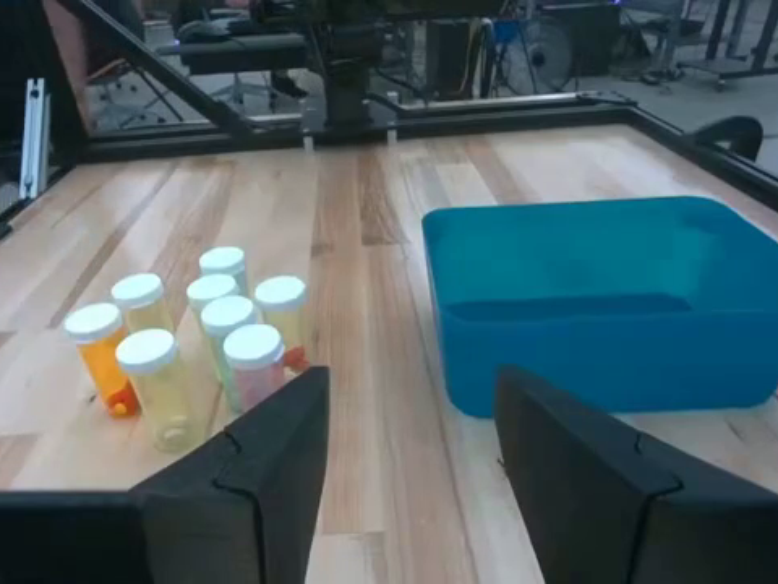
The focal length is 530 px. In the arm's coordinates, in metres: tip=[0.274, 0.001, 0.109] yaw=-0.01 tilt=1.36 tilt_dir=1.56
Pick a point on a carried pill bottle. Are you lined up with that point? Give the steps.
Carried pill bottle: at (93, 325)
Spot straight below the gripper: below the picture
Error right in the picture ≈ -0.149 m
Error up in the picture ≈ 0.131 m
Picture right, in the arm's axes = (cos(yaw), sin(yaw)) = (cos(-0.01), sin(-0.01)) = (1.000, -0.010)
Picture up, in the arm's axes = (-sin(yaw), cos(yaw)) = (0.010, 1.000)
Move = error right × picture right + error up × picture up = -0.149 × (1.000, -0.010) + 0.131 × (0.010, 1.000) = (-0.148, 0.132) m
Goal = tip + move = (0.274, 0.001) + (-0.148, 0.132) = (0.126, 0.133) m
Length of the move = √((-0.148)² + 0.132²) = 0.198 m
Lined up (within 0.02 m)? 0.198 ≥ 0.02, so no
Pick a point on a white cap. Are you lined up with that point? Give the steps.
White cap: at (255, 349)
Spot straight below the gripper: below the picture
Error right in the picture ≈ -0.063 m
Error up in the picture ≈ 0.106 m
Picture right, in the arm's axes = (cos(yaw), sin(yaw)) = (cos(-0.01), sin(-0.01)) = (1.000, -0.010)
Picture up, in the arm's axes = (-sin(yaw), cos(yaw)) = (0.010, 1.000)
Move = error right × picture right + error up × picture up = -0.063 × (1.000, -0.010) + 0.106 × (0.010, 1.000) = (-0.062, 0.107) m
Goal = tip + move = (0.274, 0.001) + (-0.062, 0.107) = (0.212, 0.108) m
Length of the move = √((-0.062)² + 0.107²) = 0.124 m
Lined up (within 0.02 m)? 0.124 ≥ 0.02, so no
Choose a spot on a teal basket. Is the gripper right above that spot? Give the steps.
Teal basket: at (637, 297)
Spot straight below the gripper: below the picture
Error right in the picture ≈ 0.171 m
Error up in the picture ≈ 0.219 m
Picture right, in the arm's axes = (cos(yaw), sin(yaw)) = (cos(-0.01), sin(-0.01)) = (1.000, -0.010)
Picture up, in the arm's axes = (-sin(yaw), cos(yaw)) = (0.010, 1.000)
Move = error right × picture right + error up × picture up = 0.171 × (1.000, -0.010) + 0.219 × (0.010, 1.000) = (0.173, 0.217) m
Goal = tip + move = (0.274, 0.001) + (0.173, 0.217) = (0.447, 0.218) m
Length of the move = √(0.173² + 0.217²) = 0.278 m
Lined up (within 0.02 m)? 0.278 ≥ 0.02, so no
